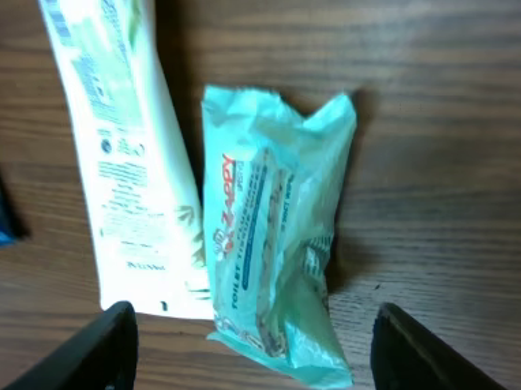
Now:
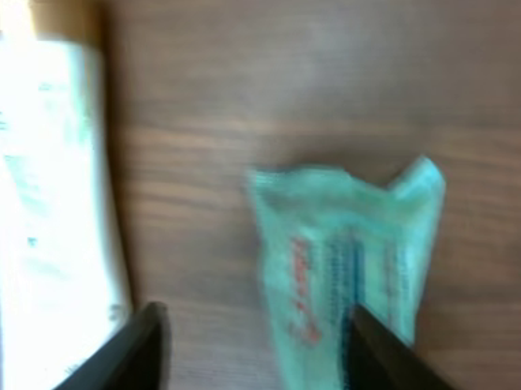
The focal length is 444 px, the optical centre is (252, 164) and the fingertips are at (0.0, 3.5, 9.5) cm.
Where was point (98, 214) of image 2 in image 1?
[157, 116]
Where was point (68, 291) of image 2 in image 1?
[140, 191]
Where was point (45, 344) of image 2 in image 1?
[127, 240]
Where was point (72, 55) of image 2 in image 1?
out of view
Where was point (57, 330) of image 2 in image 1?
[135, 228]
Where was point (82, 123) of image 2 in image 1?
[131, 20]
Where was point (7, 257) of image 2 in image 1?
[88, 160]
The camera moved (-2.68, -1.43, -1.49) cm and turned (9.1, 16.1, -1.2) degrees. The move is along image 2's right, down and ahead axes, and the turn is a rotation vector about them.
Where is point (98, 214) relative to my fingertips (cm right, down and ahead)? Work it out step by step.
Match in image 1: (157, 116)
Lens distortion: small
Without the rotation = (157, 116) rotated by (-9.1, -16.1, 1.2) degrees = (15, 182)
Shift in x = 15 − 98 = -83 px
Pixels from centre = 15 − 252 = -237 px
Depth = (focal length × move right − pixels from centre × move ahead) / shift = (444 × (-2.68) − (-237) × (-1.49)) / (-83) = (-1189.92 − 353.13) / (-83) = -1543.05 / (-83) = 18.6 cm
Right of the camera = (x − centre x) × depth / focal length = (98 − 252) × 18.6 / 444 = -6.5 cm
Down from the camera = (y − centre y) × depth / focal length = (214 − 164) × 18.6 / 444 = 2.1 cm
From the fingertips = (right, down, depth) − fingertips = (-6.5, 2.1, 18.6) − (0.0, 3.5, 9.5) = (-6.5, -1.4, 9.1) cm
Is that point where the fingertips would close? no
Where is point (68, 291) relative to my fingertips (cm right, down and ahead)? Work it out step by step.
Match in image 1: (140, 191)
Lens distortion: small
Without the rotation = (140, 191) rotated by (-9.1, -16.1, 1.2) degrees = (-14, 267)
Shift in x = -14 − 68 = -82 px
Pixels from centre = -14 − 252 = -266 px
Depth = (focal length × move right − pixels from centre × move ahead) / shift = (444 × (-2.68) − (-266) × (-1.49)) / (-82) = (-1189.92 − 396.34) / (-82) = -1586.26 / (-82) = 19.3 cm
Right of the camera = (x − centre x) × depth / focal length = (68 − 252) × 19.3 / 444 = -8.0 cm
Down from the camera = (y − centre y) × depth / focal length = (291 − 164) × 19.3 / 444 = 5.5 cm
From the fingertips = (right, down, depth) − fingertips = (-8.0, 5.5, 19.3) − (0.0, 3.5, 9.5) = (-8.0, 2.0, 9.8) cm
Is that point where the fingertips would close? no
